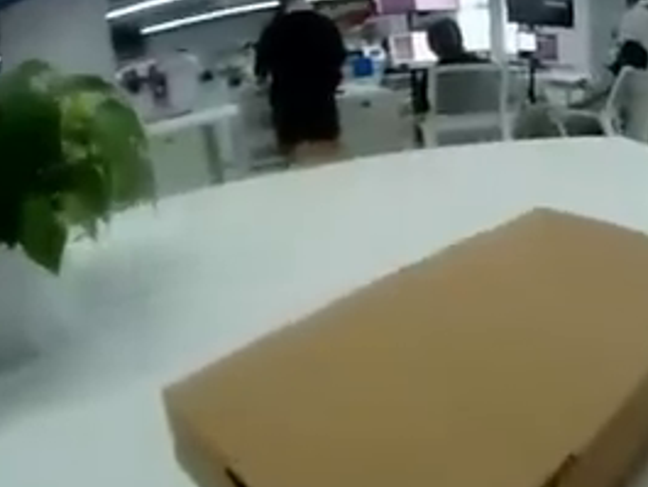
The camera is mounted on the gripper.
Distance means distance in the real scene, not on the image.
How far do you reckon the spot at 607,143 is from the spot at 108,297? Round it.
roughly 105 cm
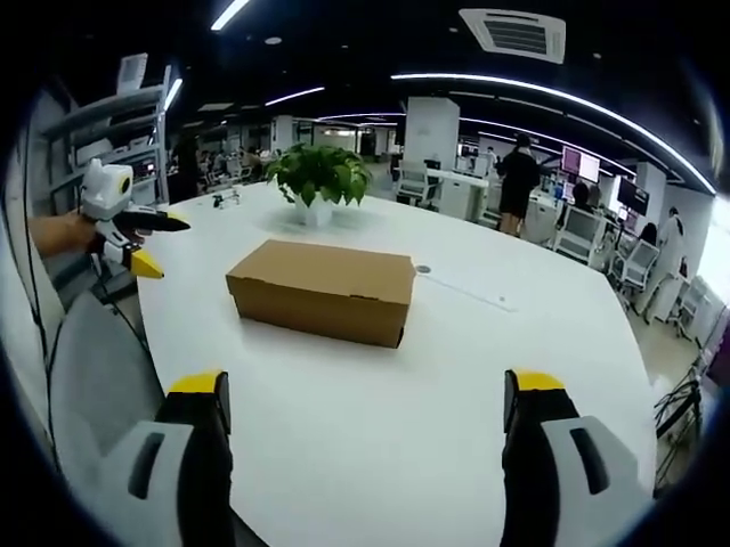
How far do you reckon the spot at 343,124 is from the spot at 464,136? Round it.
roughly 318 cm
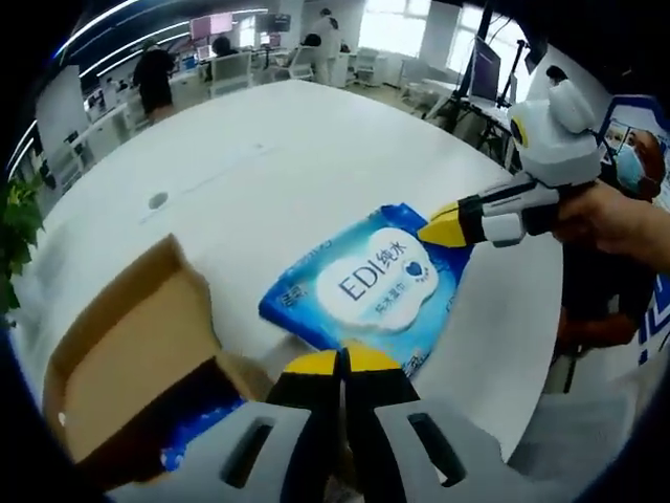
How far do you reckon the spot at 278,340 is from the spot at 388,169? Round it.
roughly 31 cm
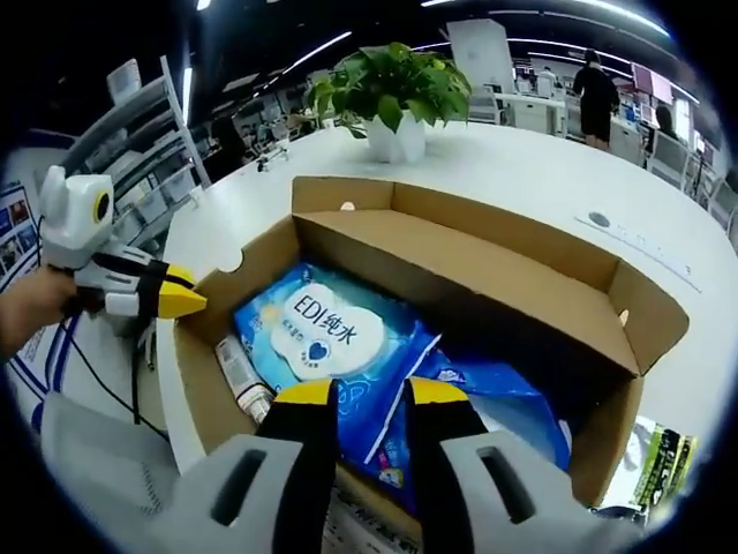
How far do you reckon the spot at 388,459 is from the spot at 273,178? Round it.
roughly 84 cm
